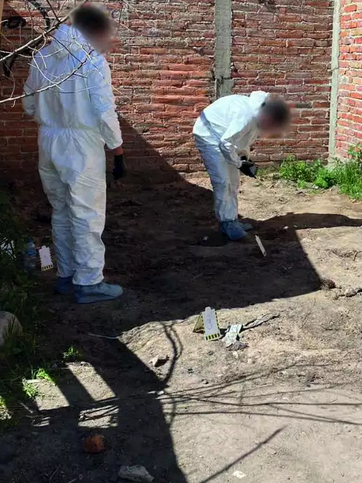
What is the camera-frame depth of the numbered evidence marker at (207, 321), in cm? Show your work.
Opposite edges: (207, 306), (207, 340)
Actual size across the view ≈ 21.4 cm
Apparent size = 340 - 306 = 34 px
Focal length ≈ 660 px
Depth = focal length · actual size / apparent size = 660 · 21.4 / 34 = 415.4 cm
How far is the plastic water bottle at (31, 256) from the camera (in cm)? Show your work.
Opposite edges: (29, 238), (31, 270)
Actual size across the view ≈ 27.2 cm
Apparent size = √((31 - 29)² + (270 - 238)²) = 32 px
Depth = focal length · actual size / apparent size = 660 · 27.2 / 32 = 561.0 cm
